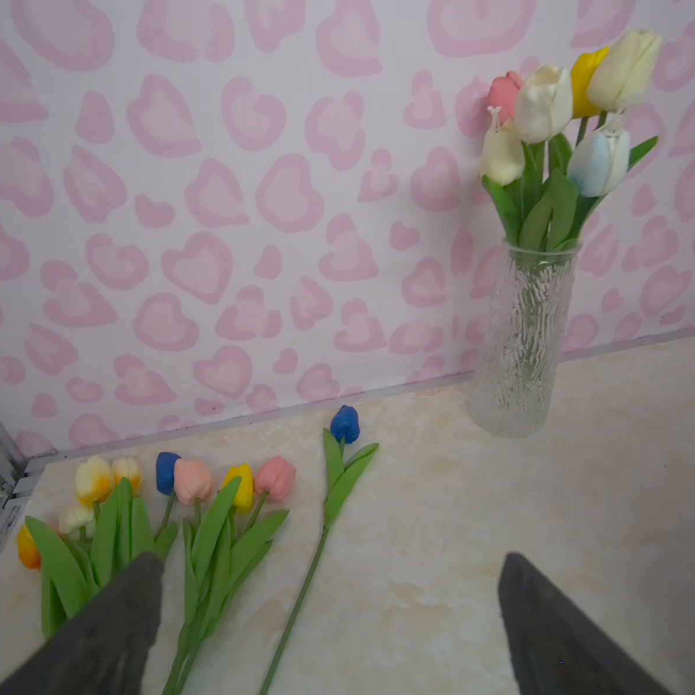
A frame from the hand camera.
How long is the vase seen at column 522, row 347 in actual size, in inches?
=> 7.7 inches
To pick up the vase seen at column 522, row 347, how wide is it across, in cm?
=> 7.5 centimetres
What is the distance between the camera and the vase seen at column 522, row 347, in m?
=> 0.391 metres
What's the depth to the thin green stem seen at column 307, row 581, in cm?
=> 33.4 centimetres
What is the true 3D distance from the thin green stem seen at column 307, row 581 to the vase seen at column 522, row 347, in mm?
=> 288 millimetres
